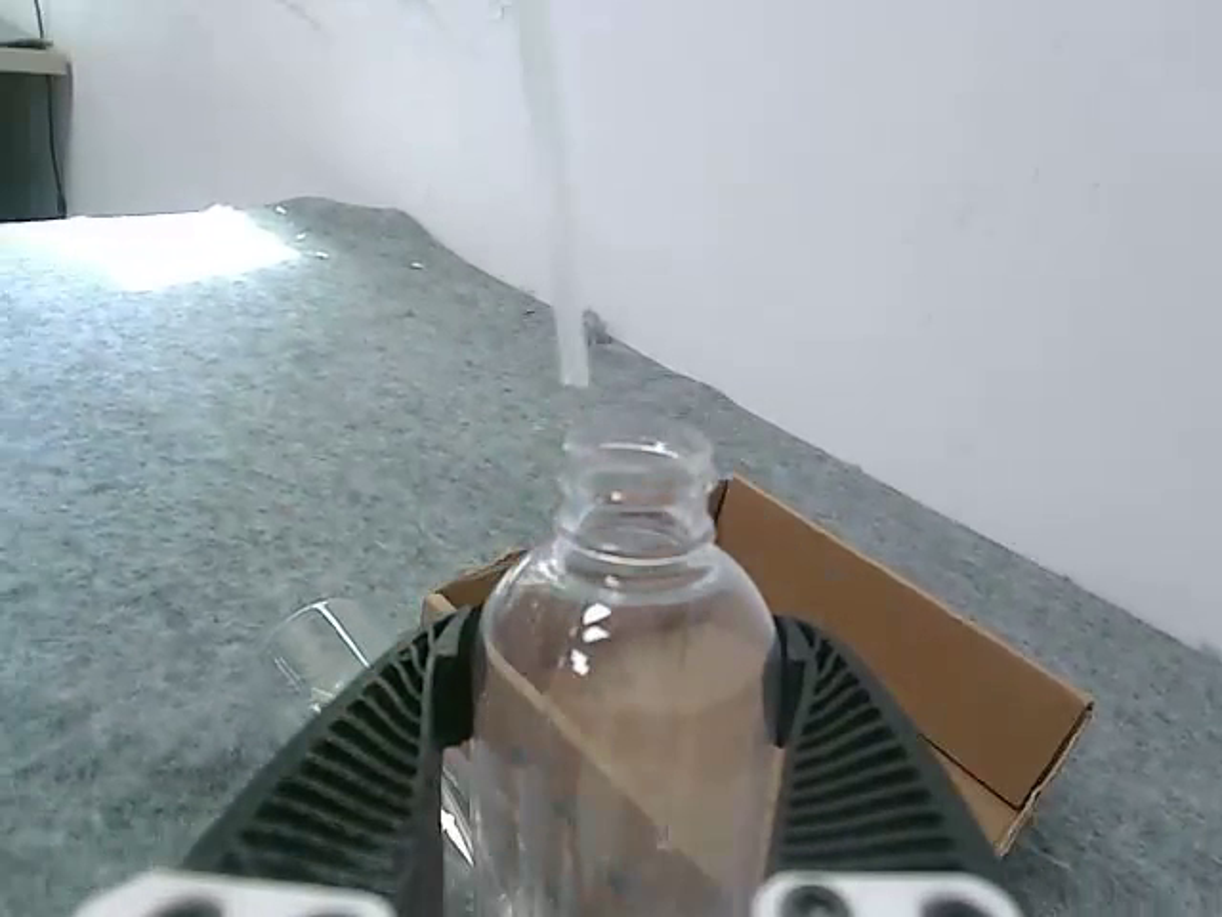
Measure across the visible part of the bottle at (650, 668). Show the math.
Actual size ≈ 3.9 cm
Edges: (478, 668), (770, 668)
Apparent size = 770 - 478 = 292 px
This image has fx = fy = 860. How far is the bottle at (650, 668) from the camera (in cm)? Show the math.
Depth = focal length · actual size / apparent size = 860 · 3.9 / 292 = 11.5 cm
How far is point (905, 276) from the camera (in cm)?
47.6
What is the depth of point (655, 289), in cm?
58.5
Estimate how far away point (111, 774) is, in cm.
24.2
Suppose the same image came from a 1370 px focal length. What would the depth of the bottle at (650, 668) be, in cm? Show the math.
Depth = focal length · actual size / apparent size = 1370 · 3.9 / 292 = 18.3 cm
